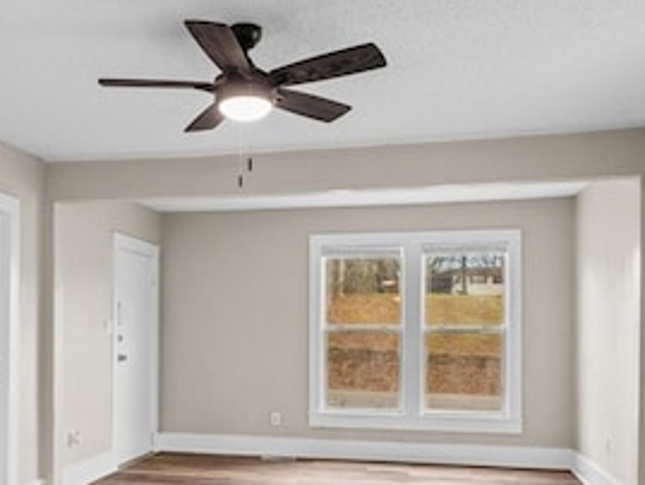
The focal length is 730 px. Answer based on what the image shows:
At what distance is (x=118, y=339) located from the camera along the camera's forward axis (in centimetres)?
631

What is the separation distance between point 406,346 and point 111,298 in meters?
2.77

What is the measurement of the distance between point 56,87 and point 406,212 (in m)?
3.94

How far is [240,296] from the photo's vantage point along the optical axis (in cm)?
717

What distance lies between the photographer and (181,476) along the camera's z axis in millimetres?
5871

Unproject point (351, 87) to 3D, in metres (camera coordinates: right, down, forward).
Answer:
(0.12, -0.74, 3.79)

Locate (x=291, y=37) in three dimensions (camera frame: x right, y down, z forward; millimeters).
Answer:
(-144, -820, 3149)

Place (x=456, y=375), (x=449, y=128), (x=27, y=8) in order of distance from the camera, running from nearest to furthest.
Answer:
(x=27, y=8), (x=449, y=128), (x=456, y=375)

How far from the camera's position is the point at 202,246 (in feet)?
23.8

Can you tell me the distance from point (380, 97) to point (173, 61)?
3.64 ft

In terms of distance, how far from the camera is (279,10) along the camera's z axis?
2.89m

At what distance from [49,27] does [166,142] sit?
1.79 metres

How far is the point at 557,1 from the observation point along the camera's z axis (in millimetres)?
2906

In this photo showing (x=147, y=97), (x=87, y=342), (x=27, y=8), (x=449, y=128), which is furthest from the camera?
(x=87, y=342)

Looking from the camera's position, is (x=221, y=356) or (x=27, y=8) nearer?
(x=27, y=8)

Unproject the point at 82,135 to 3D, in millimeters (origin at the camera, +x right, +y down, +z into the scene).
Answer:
(-1492, -643, 4523)

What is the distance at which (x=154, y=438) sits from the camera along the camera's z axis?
6998mm

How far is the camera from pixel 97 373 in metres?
5.83

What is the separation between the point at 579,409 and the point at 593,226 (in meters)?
1.61

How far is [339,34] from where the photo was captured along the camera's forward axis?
10.3 feet

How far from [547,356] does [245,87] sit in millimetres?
4717

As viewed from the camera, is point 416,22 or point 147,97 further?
point 147,97
